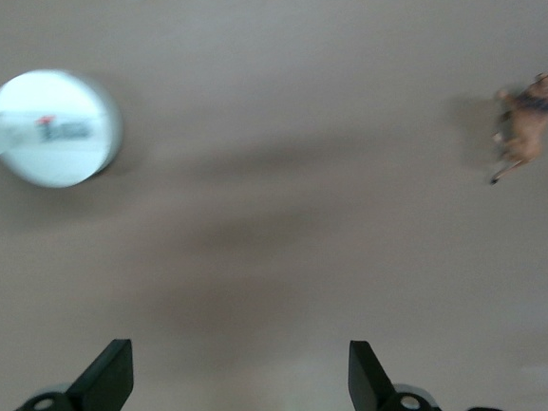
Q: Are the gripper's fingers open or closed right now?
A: The gripper is open, with a wide gap between its two black fingers.
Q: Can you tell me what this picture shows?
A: A slightly blurry view past two black gripper fingers shows a plain greyish surface with a round white object bearing a printed label on the left and a small brown animal-like figure at the right edge.
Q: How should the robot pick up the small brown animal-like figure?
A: Move over to it, grip it gently around its body, and avoid pulling on its thin limbs or tail.
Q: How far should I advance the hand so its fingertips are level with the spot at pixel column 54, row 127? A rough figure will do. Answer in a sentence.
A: The approach depth from the fingertips to the spot at pixel column 54, row 127 is about 234 millimetres.
